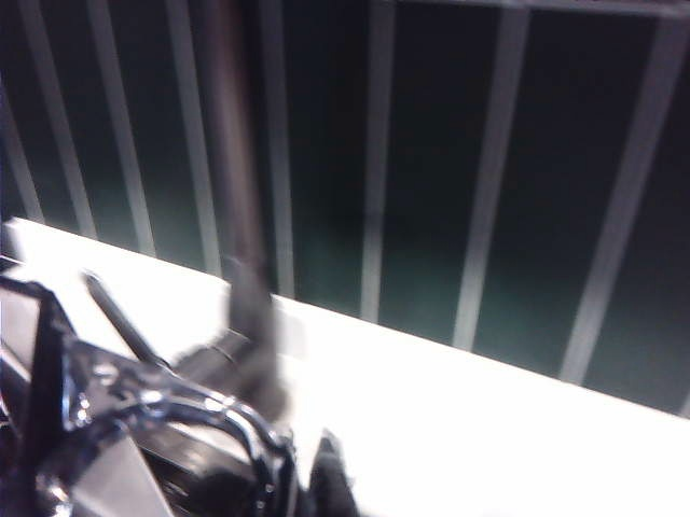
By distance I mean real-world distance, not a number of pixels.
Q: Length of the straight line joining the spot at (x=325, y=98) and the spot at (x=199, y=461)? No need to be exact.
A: Best guess: 27 cm.
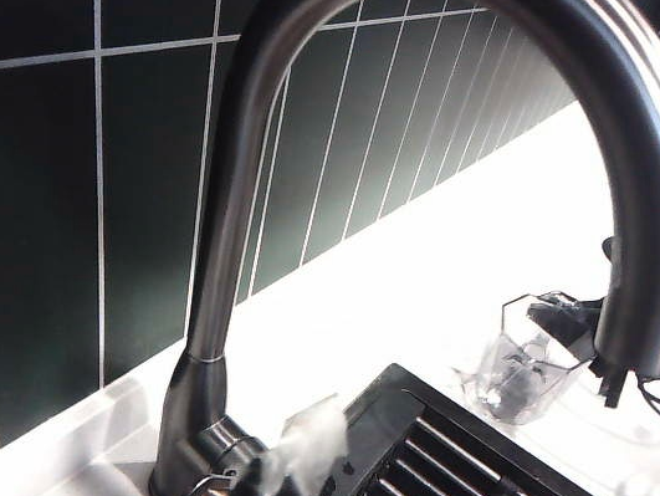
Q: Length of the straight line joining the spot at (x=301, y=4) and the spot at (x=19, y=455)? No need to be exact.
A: Best guess: 32 cm.
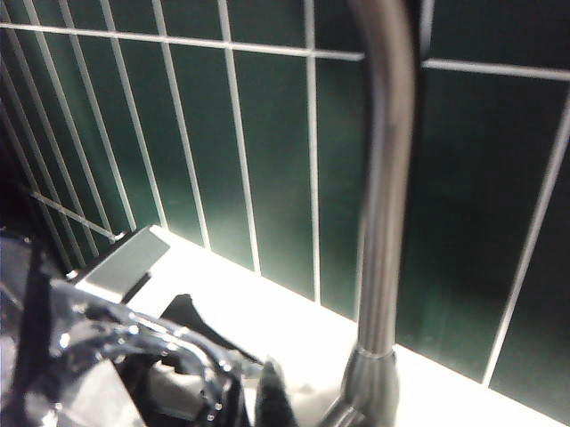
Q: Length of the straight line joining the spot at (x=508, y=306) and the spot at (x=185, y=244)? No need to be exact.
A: Best guess: 36 cm.
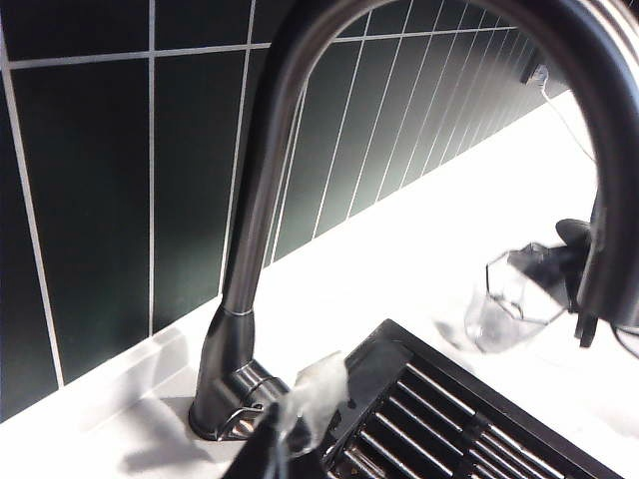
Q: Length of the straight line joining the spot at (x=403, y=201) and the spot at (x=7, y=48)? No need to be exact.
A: Best guess: 60 cm.
